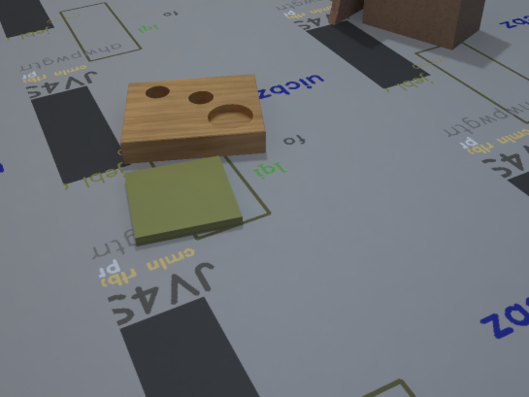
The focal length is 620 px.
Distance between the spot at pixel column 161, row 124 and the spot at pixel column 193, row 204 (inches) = 3
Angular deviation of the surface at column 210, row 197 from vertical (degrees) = 90
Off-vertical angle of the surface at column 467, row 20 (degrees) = 0
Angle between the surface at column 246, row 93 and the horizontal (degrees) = 0
